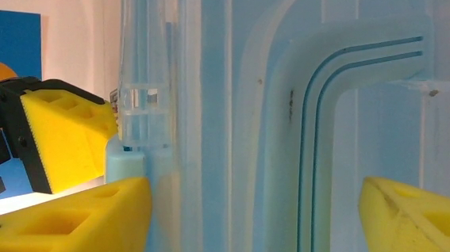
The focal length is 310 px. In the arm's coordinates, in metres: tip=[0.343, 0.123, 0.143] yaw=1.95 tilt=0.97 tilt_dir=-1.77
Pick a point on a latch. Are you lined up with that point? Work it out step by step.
Latch: at (127, 164)
Going straight down, the gripper lands at: (436, 140)
Offset right in the image: about -0.026 m
Offset up in the image: about 0.008 m (measured parallel to the ground, though from here the point appears below the landing spot)
Image right, in the arm's axes = (cos(yaw), sin(yaw)) = (cos(1.95), sin(1.95)) = (-0.370, 0.929)
Image up, in the arm's axes = (-sin(yaw), cos(yaw)) = (-0.929, -0.370)
Move = offset right * image right + offset up * image up = -0.026 * (-0.370, 0.929) + 0.008 * (-0.929, -0.370) = (0.002, -0.027) m
New position = tip + move = (0.343, 0.123) + (0.002, -0.027) = (0.345, 0.096) m
Length of the move = sqrt(0.002^2 + (-0.027)^2) = 0.027 m
Lined up (within 0.02 m)? 0.027 >= 0.02, so no
